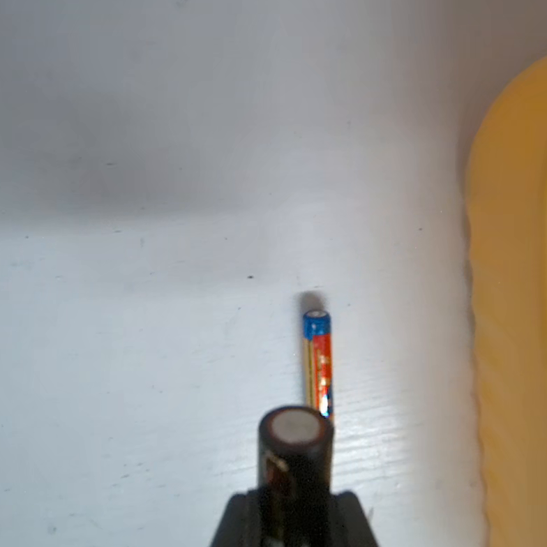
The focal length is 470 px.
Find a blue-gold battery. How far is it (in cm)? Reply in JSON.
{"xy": [318, 360], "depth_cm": 15.9}
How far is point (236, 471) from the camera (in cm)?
17.2
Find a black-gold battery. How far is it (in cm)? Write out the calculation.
Location: (295, 430)
Edge pixels: (261, 539), (324, 539)
Apparent size = 324 − 261 = 63 px
Actual size ≈ 1.1 cm
Distance from the camera = focal length × actual size / apparent size = 470 × 1.1 / 63 = 8.2 cm
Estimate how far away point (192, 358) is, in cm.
16.2
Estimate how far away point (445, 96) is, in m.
0.16
